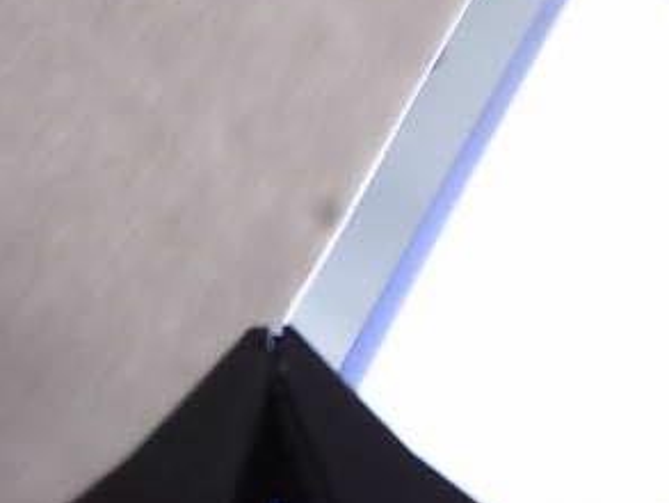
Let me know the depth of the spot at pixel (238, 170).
12.2 in

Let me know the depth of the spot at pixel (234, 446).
3.9 in

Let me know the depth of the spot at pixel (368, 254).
12.9 in

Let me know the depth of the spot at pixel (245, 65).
12.6 in

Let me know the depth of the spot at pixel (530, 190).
14.3 in

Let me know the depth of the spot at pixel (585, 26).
15.7 in

